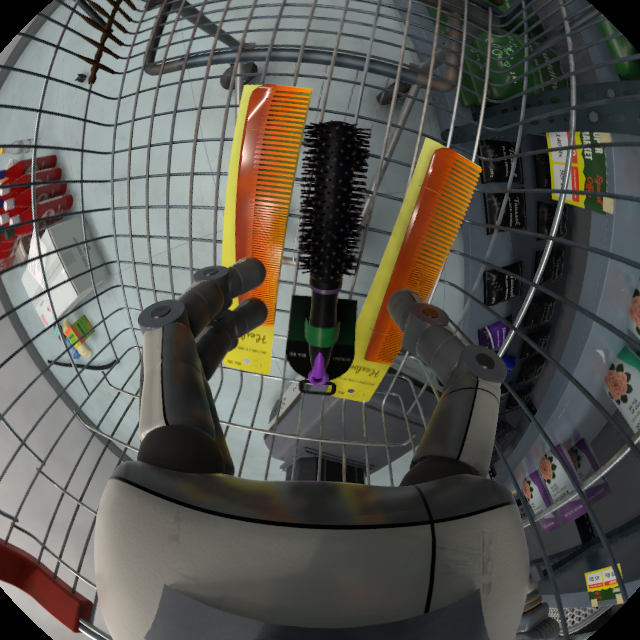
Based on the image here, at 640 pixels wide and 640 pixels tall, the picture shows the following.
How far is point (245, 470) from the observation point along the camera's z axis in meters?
1.435

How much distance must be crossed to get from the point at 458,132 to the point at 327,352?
581 mm

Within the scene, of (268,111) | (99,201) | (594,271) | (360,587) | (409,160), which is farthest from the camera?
(99,201)

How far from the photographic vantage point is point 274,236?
18.3cm

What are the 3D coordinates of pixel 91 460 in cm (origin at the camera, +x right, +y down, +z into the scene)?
(-196.3, 120.7, 126.6)

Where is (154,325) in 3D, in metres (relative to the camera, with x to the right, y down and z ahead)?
(-0.051, 0.002, 0.065)

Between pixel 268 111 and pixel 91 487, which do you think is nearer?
pixel 268 111

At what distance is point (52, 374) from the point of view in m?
1.142

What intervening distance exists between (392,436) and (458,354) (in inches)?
28.68

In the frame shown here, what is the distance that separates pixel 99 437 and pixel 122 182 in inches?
85.75

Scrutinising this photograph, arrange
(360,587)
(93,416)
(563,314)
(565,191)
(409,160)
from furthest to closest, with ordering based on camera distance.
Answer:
(93,416), (563,314), (409,160), (565,191), (360,587)

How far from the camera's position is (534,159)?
0.397 m

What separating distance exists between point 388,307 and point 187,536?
0.121 meters

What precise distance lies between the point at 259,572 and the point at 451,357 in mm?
88

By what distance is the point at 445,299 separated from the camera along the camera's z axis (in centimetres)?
73.5

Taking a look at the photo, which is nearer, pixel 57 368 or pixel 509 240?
pixel 509 240

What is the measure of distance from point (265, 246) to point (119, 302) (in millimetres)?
975

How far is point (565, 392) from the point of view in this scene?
26.3cm

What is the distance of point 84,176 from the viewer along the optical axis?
51.4 centimetres

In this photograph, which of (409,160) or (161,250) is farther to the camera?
(161,250)

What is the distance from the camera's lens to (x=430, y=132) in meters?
0.482

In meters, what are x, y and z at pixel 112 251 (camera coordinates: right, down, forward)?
(-0.760, -0.251, 0.675)

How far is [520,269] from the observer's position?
21.88 inches
